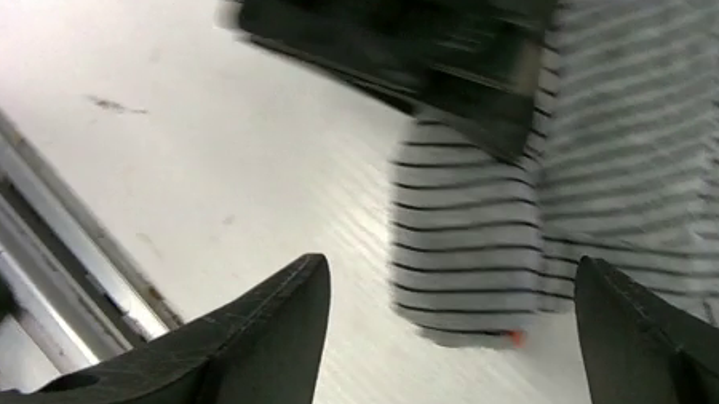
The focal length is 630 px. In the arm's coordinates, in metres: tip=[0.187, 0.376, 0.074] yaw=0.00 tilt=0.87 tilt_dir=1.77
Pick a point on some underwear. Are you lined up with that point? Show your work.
Underwear: at (647, 150)
Spot straight below the gripper: (473, 240)
Gap right in the image ≈ 0.052 m
Gap up in the image ≈ 0.028 m
Image right, in the arm's axes = (cos(yaw), sin(yaw)) = (cos(0.00), sin(0.00)) = (1.000, 0.000)
Image up, in the arm's axes = (-sin(yaw), cos(yaw)) = (0.000, 1.000)
Move = gap right · image right + gap up · image up = 0.052 · (1.000, 0.000) + 0.028 · (0.000, 1.000) = (0.052, 0.028) m
Target = tip + move = (0.187, 0.376) + (0.052, 0.028) = (0.239, 0.404) m
Length of the move = √(0.052² + 0.028²) = 0.059 m
Lined up (within 0.02 m)? 0.059 ≥ 0.02, so no
